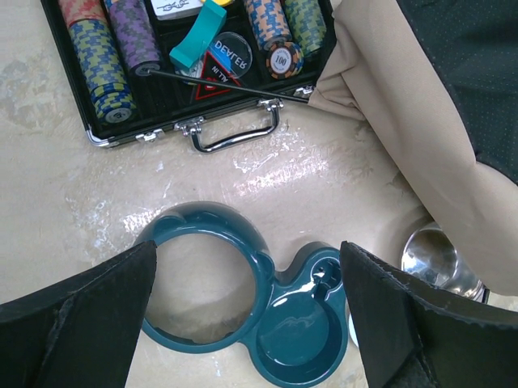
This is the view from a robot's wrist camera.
[INFO] forward reach from the jaw tips to the black case at pixel 166,107: 22.4 cm
[INFO] the thin black pole at pixel 261,93 approach depth from the jaw tips: 22.9 cm
[INFO] required lateral move for the black case at pixel 166,107: Left
[INFO] the thin black pole at pixel 261,93 left/right from fingers: 0.7 cm to the right
